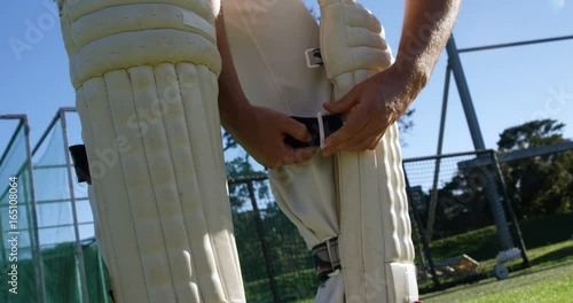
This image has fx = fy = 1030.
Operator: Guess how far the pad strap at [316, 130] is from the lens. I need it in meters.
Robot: 1.384
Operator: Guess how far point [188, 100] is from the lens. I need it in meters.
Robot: 1.214
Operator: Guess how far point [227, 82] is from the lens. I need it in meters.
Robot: 1.418
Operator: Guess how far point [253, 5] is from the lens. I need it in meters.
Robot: 1.527
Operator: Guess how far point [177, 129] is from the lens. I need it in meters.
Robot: 1.201
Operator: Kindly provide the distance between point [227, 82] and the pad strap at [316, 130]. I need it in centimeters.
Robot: 14.3
